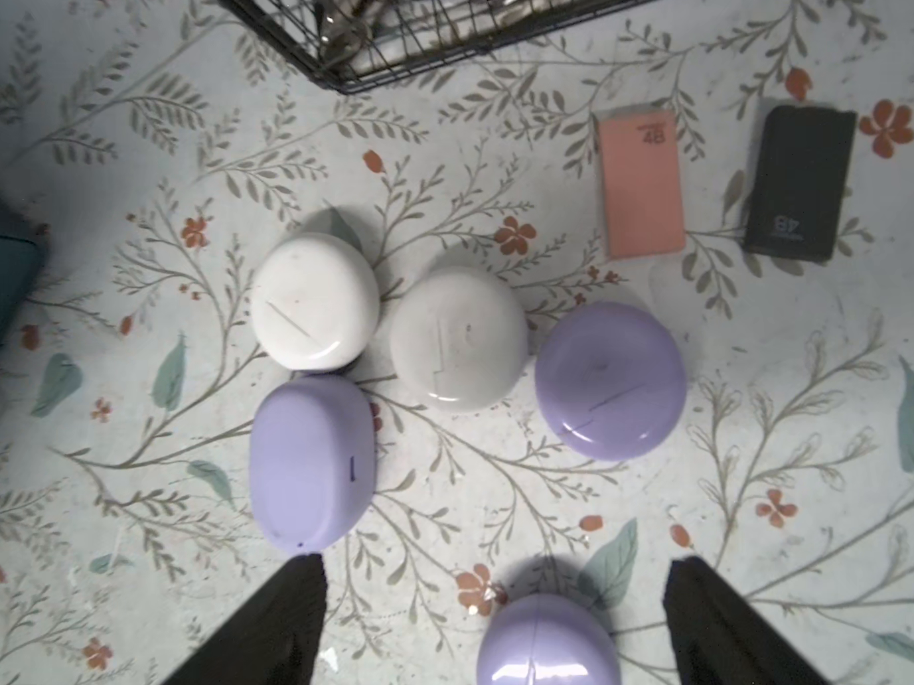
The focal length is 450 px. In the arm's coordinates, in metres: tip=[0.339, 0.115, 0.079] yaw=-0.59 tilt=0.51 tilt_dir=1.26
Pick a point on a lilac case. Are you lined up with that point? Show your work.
Lilac case: pixel (313, 458)
Spot straight below the gripper: (533, 476)
Error right in the image: about -0.073 m
Error up in the image: about 0.010 m
Image right, in the arm's axes = (cos(yaw), sin(yaw)) = (cos(-0.59), sin(-0.59)) = (0.831, -0.556)
Image up, in the arm's axes = (-sin(yaw), cos(yaw)) = (0.556, 0.831)
Move = error right * image right + error up * image up = -0.073 * (0.831, -0.556) + 0.010 * (0.556, 0.831) = (-0.055, 0.049) m
Target = tip + move = (0.339, 0.115) + (-0.055, 0.049) = (0.284, 0.164) m
Length of the move = sqrt((-0.055)^2 + 0.049^2) = 0.074 m
Lined up (within 0.02 m)? 0.074 >= 0.02, so no
